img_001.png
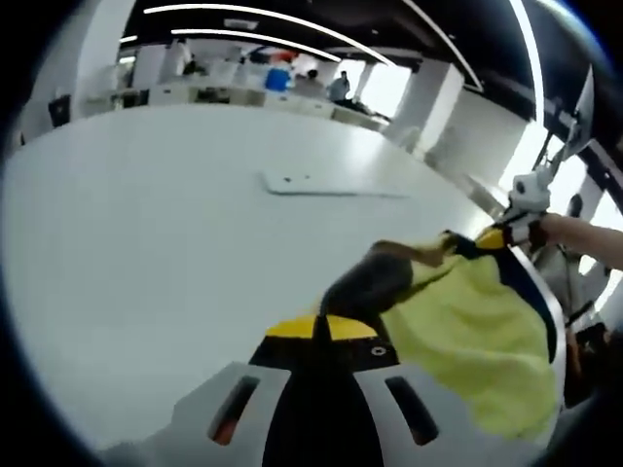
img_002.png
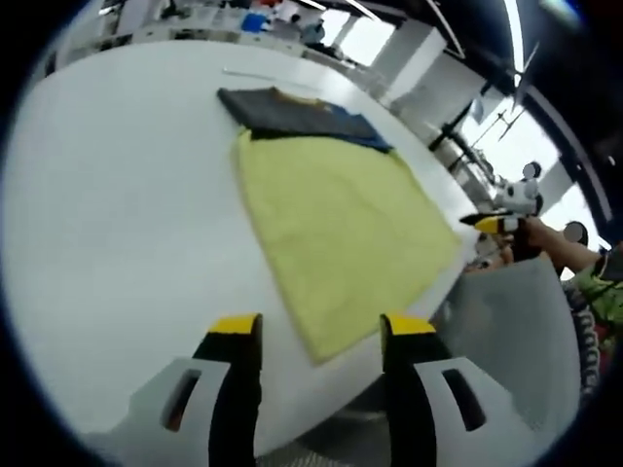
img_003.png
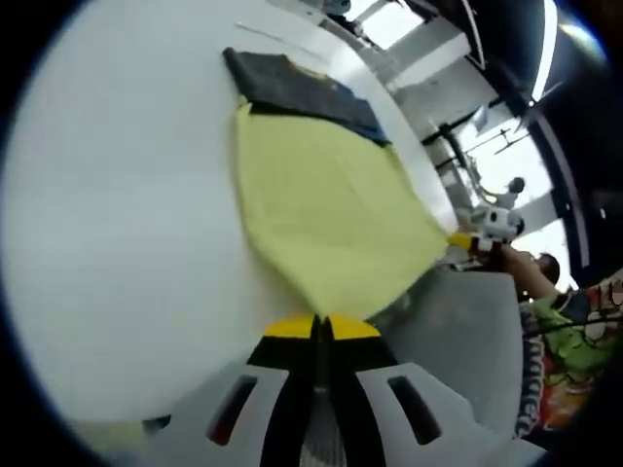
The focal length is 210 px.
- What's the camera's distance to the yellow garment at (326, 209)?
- Roughly 20.1 cm.
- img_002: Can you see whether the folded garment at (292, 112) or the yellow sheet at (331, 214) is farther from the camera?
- the folded garment
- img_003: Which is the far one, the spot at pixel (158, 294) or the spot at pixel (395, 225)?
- The spot at pixel (395, 225) is more distant.
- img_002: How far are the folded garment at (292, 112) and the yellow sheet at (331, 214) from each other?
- 20.6 cm or so.
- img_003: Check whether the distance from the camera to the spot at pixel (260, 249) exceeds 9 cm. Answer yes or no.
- Yes
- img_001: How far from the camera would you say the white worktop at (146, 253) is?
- The white worktop at (146, 253) sits about 11.4 cm away.
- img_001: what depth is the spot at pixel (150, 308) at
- 8.8 cm or so.
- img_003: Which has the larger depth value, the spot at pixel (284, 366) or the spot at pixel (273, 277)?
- The spot at pixel (273, 277) is the farther one.
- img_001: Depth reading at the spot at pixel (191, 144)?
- Around 26.9 cm.
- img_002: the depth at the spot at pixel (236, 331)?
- About 8.3 cm from the camera.
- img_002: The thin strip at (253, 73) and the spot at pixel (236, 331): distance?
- Somewhere around 53.7 cm.
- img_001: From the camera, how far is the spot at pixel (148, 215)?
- It's roughly 14.0 cm from the lens.
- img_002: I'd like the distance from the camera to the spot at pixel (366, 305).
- About 16.8 cm.
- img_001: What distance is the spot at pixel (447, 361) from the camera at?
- About 10.1 cm from the camera.
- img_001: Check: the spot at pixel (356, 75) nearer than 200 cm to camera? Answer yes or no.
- No
